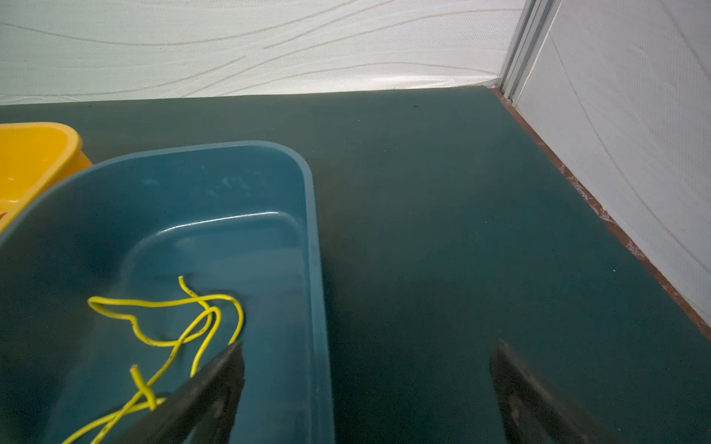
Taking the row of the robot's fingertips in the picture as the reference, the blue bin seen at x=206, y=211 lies above it.
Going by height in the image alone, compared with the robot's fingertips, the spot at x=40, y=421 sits lower.
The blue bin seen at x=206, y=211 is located 7.3 in from the end effector's fingertips.
